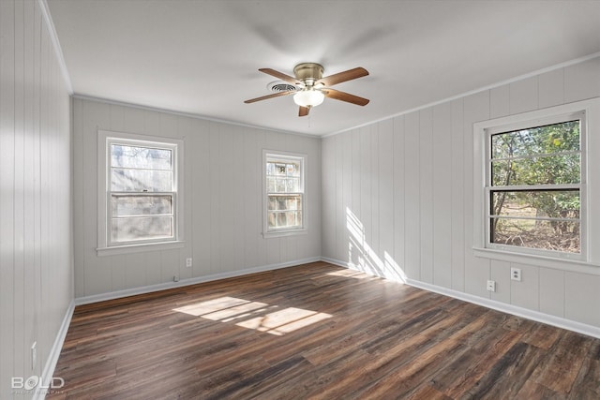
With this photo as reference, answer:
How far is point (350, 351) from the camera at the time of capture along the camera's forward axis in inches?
96.2

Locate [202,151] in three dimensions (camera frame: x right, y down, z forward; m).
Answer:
(-1.52, -0.77, 4.51)

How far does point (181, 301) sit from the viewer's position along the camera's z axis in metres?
3.66

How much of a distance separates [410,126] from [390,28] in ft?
7.33

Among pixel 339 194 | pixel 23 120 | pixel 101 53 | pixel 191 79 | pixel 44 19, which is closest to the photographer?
pixel 23 120

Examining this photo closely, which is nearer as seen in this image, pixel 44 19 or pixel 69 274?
pixel 44 19

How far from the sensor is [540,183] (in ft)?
10.2

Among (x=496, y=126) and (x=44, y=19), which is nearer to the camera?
(x=44, y=19)

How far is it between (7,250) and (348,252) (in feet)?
15.3

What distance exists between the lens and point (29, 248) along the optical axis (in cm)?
164

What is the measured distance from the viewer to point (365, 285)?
14.0ft

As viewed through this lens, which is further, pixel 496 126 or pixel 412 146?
pixel 412 146

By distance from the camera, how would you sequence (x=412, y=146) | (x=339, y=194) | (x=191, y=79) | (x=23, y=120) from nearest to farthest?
(x=23, y=120)
(x=191, y=79)
(x=412, y=146)
(x=339, y=194)

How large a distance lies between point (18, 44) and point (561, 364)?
4.12 m

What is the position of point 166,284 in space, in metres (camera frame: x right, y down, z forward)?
(-1.94, 1.22, 4.16)

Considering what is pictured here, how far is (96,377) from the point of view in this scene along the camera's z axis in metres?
2.11

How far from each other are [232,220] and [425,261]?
9.97 ft

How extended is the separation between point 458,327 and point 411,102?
2.78 m

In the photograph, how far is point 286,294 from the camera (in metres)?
3.87

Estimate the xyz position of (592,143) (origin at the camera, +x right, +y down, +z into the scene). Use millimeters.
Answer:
(2728, -524, 2674)

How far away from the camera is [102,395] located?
1.92 meters

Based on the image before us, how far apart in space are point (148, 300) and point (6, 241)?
2.72 metres

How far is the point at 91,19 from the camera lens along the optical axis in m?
2.09
